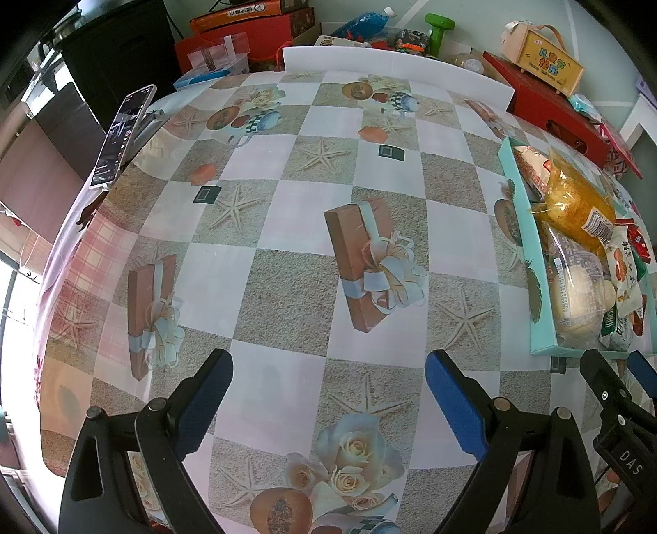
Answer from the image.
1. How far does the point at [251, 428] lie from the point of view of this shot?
5.0 inches
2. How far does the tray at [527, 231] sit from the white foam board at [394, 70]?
12.8 inches
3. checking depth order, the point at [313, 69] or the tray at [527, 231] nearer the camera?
the tray at [527, 231]
